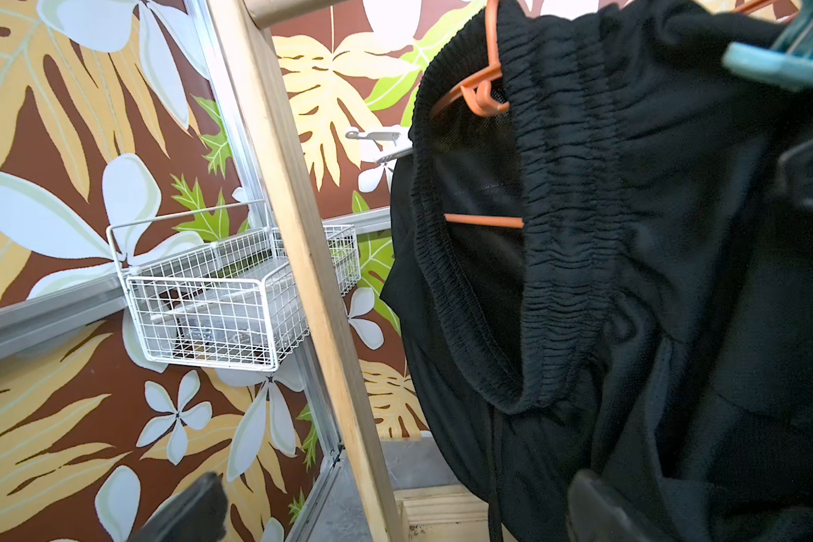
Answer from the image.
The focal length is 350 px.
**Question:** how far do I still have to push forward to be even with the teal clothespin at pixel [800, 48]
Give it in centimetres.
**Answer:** ~5.7 centimetres.

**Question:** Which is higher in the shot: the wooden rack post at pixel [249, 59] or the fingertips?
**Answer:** The wooden rack post at pixel [249, 59].

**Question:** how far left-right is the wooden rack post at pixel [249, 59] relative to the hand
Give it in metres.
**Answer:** 0.087 metres left.

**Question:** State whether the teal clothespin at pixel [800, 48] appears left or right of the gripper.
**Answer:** Right.

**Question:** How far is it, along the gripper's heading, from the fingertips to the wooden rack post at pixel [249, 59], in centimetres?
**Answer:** ~18.3 centimetres.

